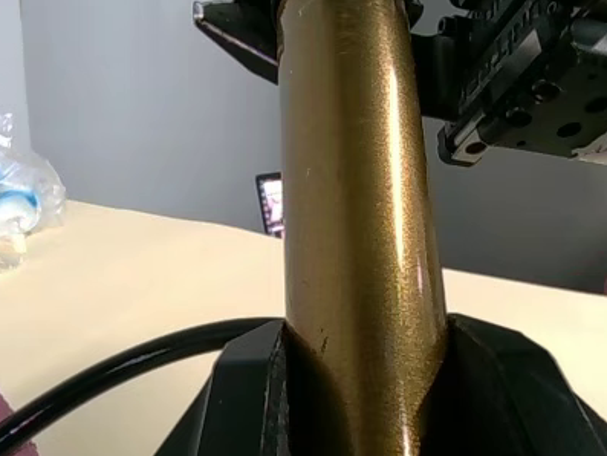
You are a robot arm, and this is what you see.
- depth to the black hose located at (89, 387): 16 cm.
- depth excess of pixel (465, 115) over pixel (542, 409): 10 cm.
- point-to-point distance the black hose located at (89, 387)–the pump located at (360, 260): 10 cm.
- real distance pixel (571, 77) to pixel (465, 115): 3 cm.
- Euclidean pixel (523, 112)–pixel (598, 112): 2 cm.
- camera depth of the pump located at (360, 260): 9 cm.
